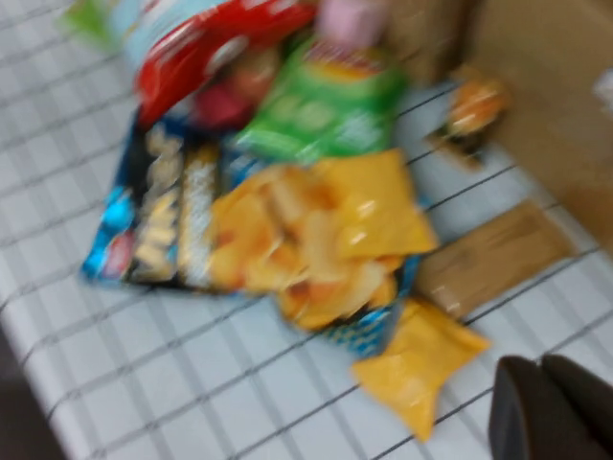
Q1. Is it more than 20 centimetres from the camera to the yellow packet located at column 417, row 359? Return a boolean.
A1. True

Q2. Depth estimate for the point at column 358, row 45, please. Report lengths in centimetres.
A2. 50.6

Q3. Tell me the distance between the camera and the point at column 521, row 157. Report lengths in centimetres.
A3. 50.0

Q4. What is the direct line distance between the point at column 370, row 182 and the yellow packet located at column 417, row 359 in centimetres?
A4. 13.0

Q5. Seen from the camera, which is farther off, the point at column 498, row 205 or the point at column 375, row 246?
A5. point at column 498, row 205

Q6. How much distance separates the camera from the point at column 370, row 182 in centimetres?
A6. 41.9

